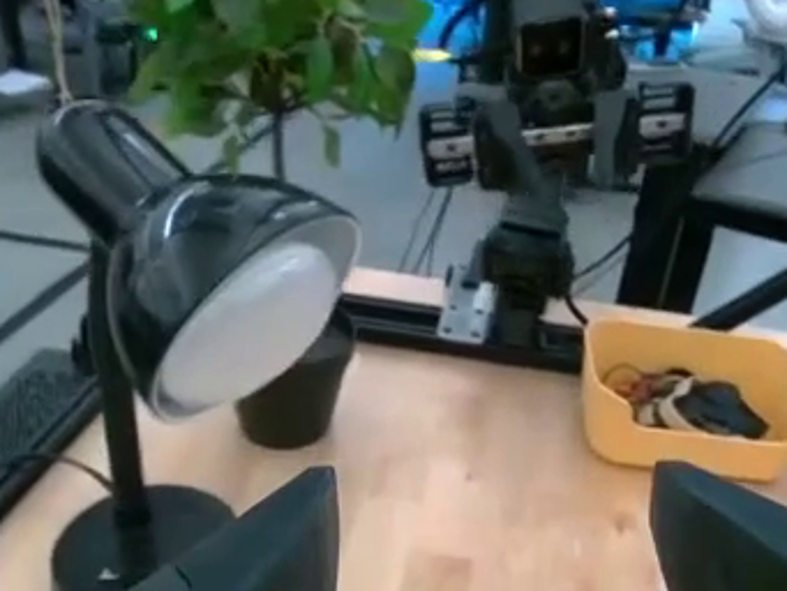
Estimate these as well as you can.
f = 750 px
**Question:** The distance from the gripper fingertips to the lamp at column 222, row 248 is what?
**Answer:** 230 mm

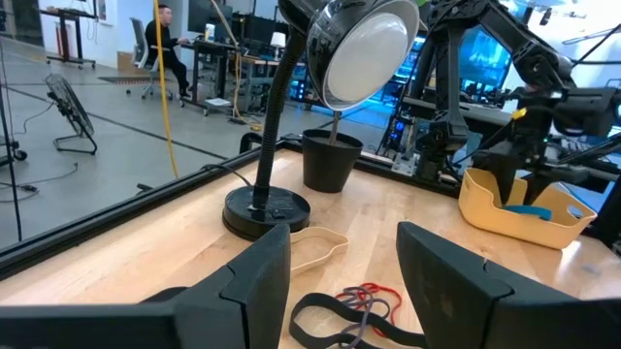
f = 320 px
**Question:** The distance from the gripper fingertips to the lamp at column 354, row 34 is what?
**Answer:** 229 mm

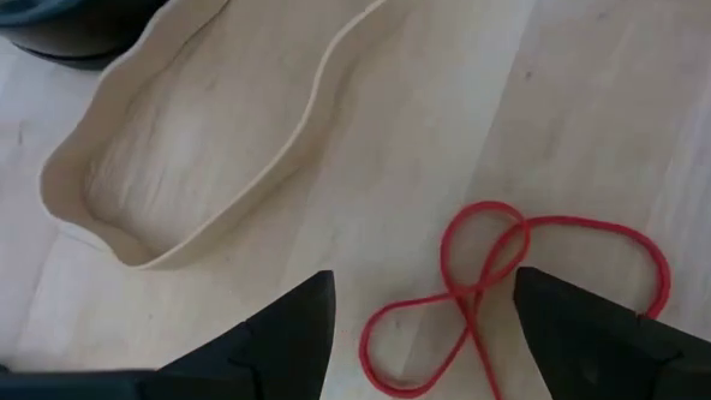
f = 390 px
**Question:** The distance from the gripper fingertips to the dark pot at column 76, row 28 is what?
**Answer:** 135 mm

